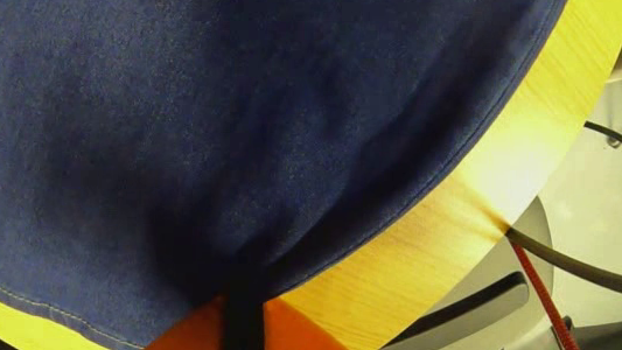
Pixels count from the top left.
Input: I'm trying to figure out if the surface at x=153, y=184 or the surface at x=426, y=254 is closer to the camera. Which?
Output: surface at x=153, y=184
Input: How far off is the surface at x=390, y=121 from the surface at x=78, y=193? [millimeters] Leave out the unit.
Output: 113
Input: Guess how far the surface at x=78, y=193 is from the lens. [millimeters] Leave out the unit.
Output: 115
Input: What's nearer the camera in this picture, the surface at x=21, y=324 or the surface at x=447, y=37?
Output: surface at x=447, y=37
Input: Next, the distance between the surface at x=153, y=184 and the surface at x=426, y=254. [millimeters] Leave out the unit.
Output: 113
